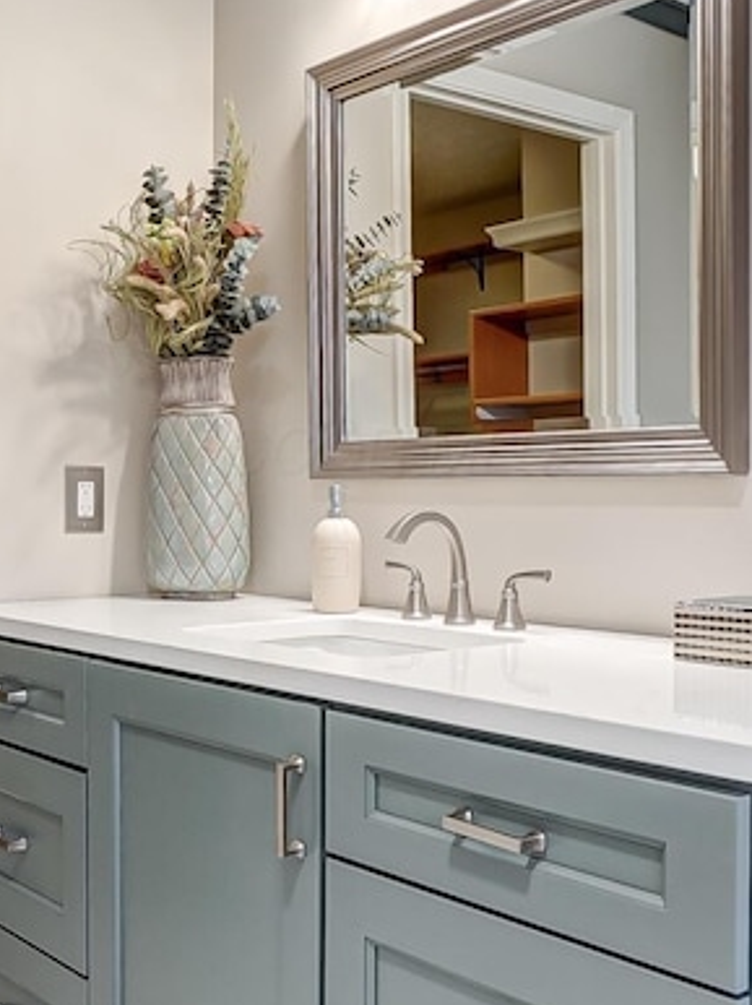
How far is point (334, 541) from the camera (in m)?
2.248
